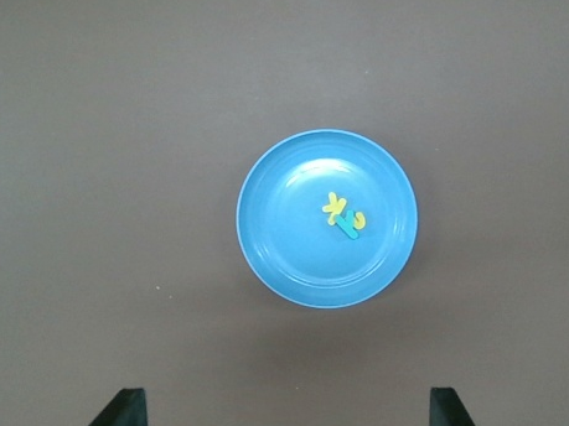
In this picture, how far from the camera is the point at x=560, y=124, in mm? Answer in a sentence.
The point at x=560, y=124 lies at roughly 520 millimeters from the camera.
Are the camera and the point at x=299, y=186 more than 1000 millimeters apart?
No
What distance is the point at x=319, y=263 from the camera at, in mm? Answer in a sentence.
Looking through the camera, the point at x=319, y=263 is about 546 millimeters away.
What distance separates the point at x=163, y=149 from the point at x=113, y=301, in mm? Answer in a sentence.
As the crow flies, the point at x=163, y=149 to the point at x=113, y=301 is 188 millimeters.
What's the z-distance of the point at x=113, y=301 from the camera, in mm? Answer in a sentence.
The picture puts the point at x=113, y=301 at a depth of 574 millimeters.
